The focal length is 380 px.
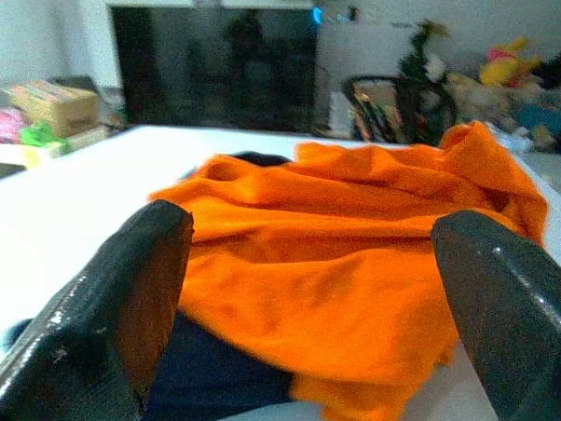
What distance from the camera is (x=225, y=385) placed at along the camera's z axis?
20.4 cm

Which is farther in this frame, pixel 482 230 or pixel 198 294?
pixel 198 294

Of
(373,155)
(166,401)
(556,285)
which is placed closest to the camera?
(556,285)

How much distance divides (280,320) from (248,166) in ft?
0.414

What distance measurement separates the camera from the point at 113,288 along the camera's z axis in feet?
0.204

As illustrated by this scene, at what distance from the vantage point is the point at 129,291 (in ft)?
0.209

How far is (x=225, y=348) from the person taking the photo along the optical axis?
0.206 metres

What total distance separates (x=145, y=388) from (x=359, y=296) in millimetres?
153

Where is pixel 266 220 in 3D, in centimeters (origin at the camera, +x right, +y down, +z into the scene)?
(-1.0, 0.7, 25.6)

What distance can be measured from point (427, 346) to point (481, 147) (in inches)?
5.16

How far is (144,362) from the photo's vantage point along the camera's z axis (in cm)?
7.1

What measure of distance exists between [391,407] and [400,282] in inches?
2.46

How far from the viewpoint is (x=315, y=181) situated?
10.13 inches

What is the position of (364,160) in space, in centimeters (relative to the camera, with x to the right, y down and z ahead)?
(5.7, -3.4, 25.5)

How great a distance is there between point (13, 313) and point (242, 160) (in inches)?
8.30

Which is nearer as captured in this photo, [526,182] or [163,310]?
[163,310]

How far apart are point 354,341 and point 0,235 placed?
1.292 feet

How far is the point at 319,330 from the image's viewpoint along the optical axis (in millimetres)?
203

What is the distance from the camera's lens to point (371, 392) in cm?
19.0

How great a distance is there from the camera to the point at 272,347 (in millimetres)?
197

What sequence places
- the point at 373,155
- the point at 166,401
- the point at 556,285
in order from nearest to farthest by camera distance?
the point at 556,285 < the point at 166,401 < the point at 373,155

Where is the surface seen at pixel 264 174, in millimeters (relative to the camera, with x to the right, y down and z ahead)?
(-12, -25, 265)

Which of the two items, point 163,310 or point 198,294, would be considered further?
point 198,294
